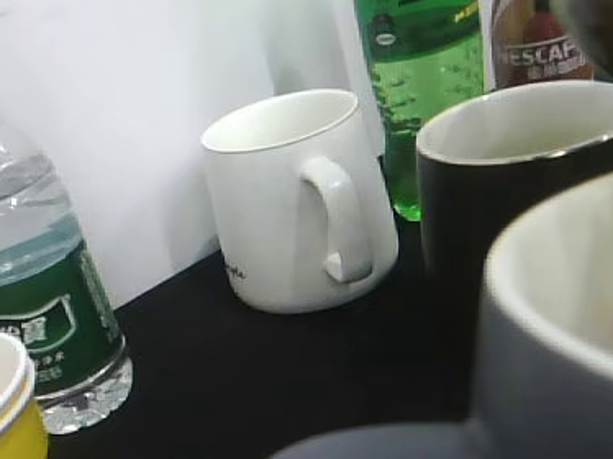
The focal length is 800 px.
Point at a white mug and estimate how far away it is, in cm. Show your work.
Pixel: (304, 212)
Edge pixels: (217, 224), (382, 181)
Apparent size = √((382 − 217)² + (224 − 181)²) = 171 px
Physical size ≈ 8.1 cm
Depth = focal length × physical size ÷ apparent size = 800 × 8.1 ÷ 171 = 37.9 cm
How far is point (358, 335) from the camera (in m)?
0.352
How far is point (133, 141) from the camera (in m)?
0.432
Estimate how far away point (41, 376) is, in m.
0.336
